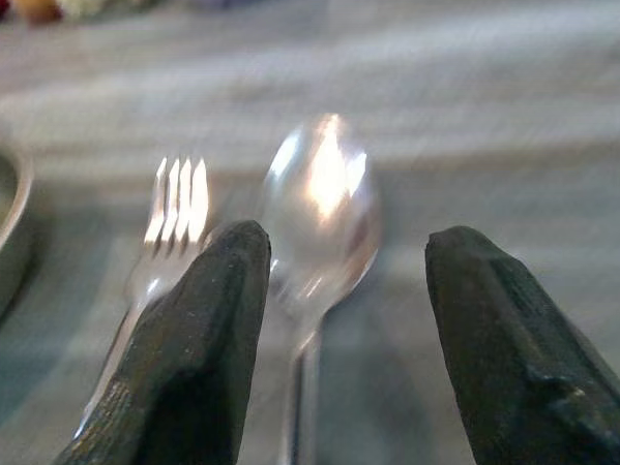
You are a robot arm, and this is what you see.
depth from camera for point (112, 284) 14.1 centimetres
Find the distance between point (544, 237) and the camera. 11.6 centimetres
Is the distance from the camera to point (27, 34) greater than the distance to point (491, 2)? yes
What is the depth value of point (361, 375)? 10.2 centimetres
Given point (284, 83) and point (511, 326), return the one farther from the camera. point (284, 83)
